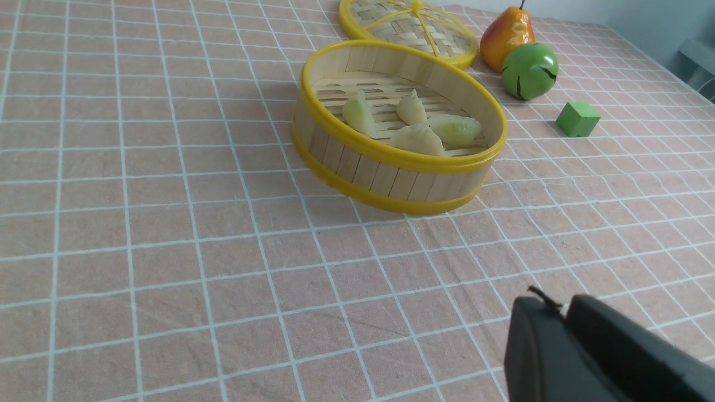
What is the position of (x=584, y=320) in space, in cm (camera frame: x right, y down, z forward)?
(4.5, 2.3, 10.2)

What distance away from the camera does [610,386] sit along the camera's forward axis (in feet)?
0.29

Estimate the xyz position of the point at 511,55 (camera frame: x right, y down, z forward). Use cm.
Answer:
(21.0, -21.3, 70.8)

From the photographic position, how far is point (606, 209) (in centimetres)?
61.9

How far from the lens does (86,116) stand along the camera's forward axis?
485mm

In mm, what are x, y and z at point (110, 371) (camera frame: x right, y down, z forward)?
(-158, 104, 321)

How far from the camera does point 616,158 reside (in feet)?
2.36

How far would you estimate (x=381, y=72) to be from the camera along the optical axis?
23.80 inches

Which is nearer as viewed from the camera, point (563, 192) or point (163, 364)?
point (163, 364)

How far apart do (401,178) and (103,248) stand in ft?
0.82

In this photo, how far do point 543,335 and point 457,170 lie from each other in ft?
1.25

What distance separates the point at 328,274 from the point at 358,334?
6.0 cm

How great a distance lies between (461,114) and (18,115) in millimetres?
438

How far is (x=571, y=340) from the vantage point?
95 millimetres

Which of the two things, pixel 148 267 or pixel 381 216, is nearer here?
pixel 148 267

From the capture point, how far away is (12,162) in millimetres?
419

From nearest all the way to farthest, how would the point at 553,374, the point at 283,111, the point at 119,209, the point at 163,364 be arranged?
1. the point at 553,374
2. the point at 163,364
3. the point at 119,209
4. the point at 283,111

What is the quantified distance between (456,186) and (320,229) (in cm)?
13.9

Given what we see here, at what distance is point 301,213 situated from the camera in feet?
1.54

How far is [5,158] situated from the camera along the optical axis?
419 millimetres

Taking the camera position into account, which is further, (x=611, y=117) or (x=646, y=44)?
(x=646, y=44)

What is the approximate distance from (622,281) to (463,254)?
0.588 ft

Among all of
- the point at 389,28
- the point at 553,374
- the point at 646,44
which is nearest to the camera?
the point at 553,374
